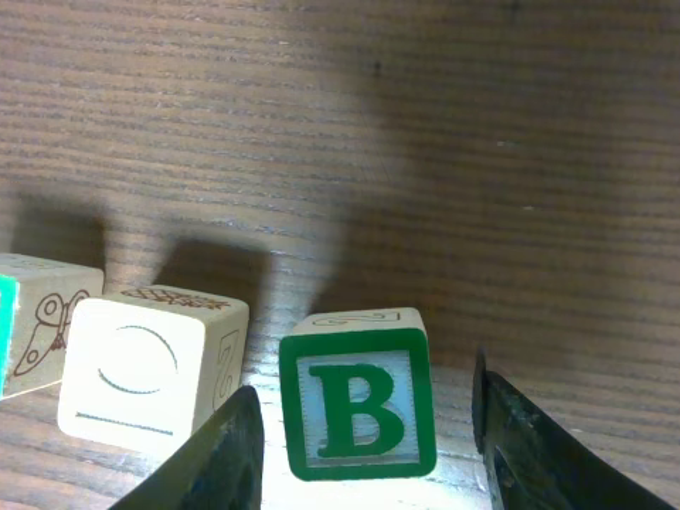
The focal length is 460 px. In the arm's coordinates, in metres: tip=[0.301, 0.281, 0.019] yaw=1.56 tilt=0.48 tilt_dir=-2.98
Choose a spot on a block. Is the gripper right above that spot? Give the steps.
Block: at (353, 353)
Spot straight below the gripper: (355, 421)
Error right in the image ≈ 0.000 m
Error up in the image ≈ 0.015 m
Image right, in the arm's axes = (cos(yaw), sin(yaw)) = (cos(1.56), sin(1.56)) = (0.011, 1.000)
Image up, in the arm's axes = (-sin(yaw), cos(yaw)) = (-1.000, 0.011)
Move = error right * image right + error up * image up = 0.000 * (0.011, 1.000) + 0.015 * (-1.000, 0.011) = (-0.015, 0.000) m
New position = tip + move = (0.301, 0.281) + (-0.015, 0.000) = (0.286, 0.281) m
Length of the move = sqrt((-0.015)^2 + 0.000^2) = 0.015 m
Lined up (within 0.02 m)? 0.015 < 0.02, so yes
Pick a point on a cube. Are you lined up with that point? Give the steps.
Cube: at (152, 377)
Spot straight below the gripper: (355, 421)
Error right in the image ≈ -0.042 m
Error up in the image ≈ 0.009 m
Image right, in the arm's axes = (cos(yaw), sin(yaw)) = (cos(1.56), sin(1.56)) = (0.011, 1.000)
Image up, in the arm's axes = (-sin(yaw), cos(yaw)) = (-1.000, 0.011)
Move = error right * image right + error up * image up = -0.042 * (0.011, 1.000) + 0.009 * (-1.000, 0.011) = (-0.009, -0.042) m
New position = tip + move = (0.301, 0.281) + (-0.009, -0.042) = (0.292, 0.239) m
Length of the move = sqrt((-0.009)^2 + (-0.042)^2) = 0.043 m
Lined up (within 0.02 m)? 0.043 >= 0.02, so no
